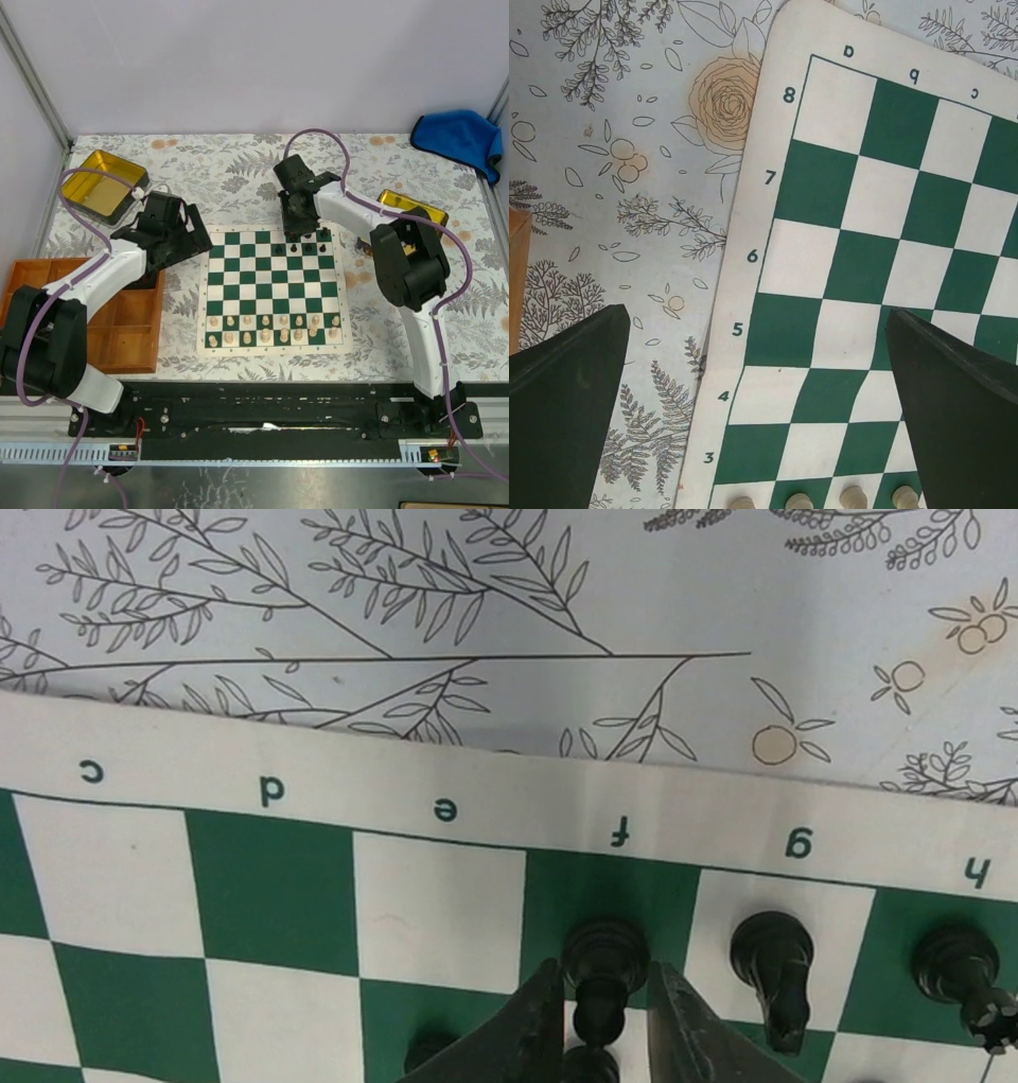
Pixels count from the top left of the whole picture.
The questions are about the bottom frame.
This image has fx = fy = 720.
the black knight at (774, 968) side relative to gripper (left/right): right
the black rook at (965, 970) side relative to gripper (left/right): right
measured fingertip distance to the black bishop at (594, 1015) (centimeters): 0.9
